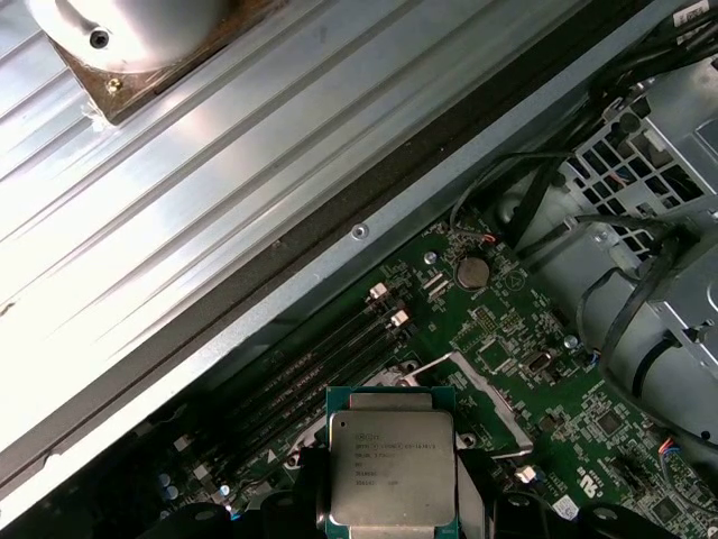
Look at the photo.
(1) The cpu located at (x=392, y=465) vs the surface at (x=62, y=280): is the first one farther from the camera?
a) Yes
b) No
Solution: b
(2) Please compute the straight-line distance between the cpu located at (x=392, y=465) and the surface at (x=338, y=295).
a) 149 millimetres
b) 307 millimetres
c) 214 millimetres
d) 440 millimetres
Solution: a
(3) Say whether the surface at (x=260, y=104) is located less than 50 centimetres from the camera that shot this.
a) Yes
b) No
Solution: a
